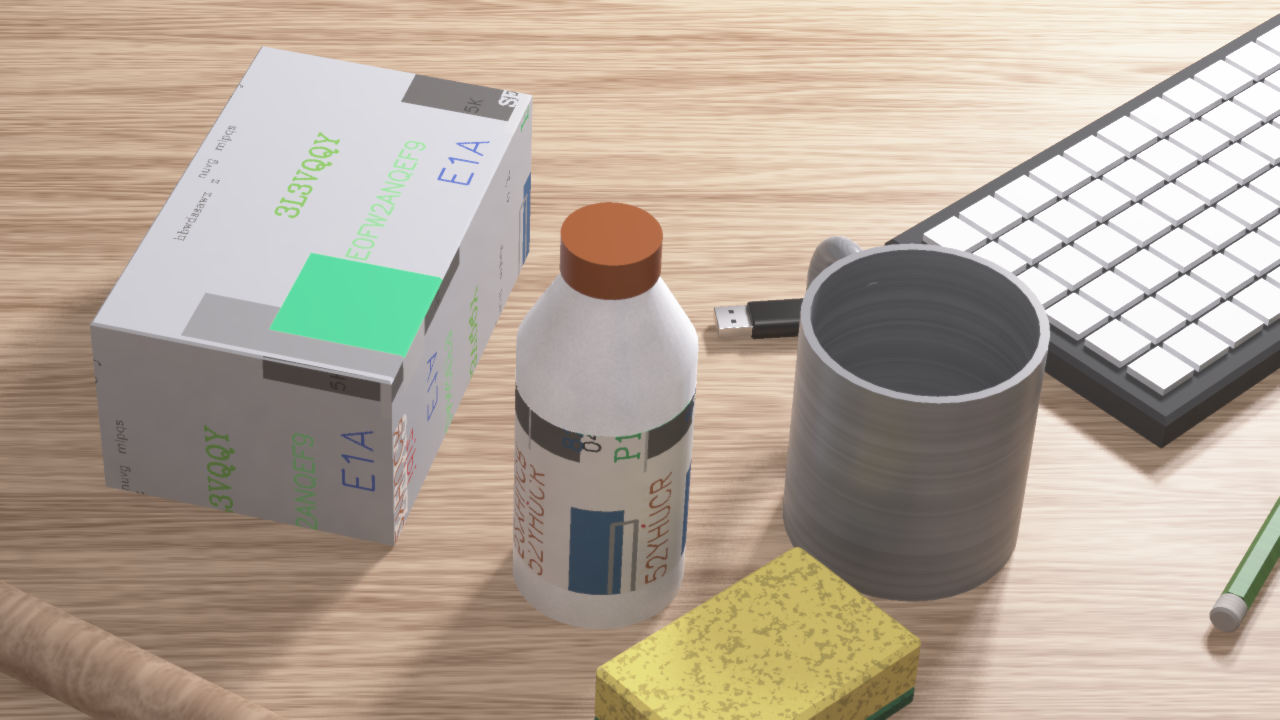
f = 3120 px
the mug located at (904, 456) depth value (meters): 0.956
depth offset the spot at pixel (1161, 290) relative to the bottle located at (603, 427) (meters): 0.168
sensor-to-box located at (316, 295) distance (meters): 0.991
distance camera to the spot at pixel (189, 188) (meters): 1.030
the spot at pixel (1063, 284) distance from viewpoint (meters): 1.098
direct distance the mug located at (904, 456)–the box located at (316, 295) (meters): 0.193
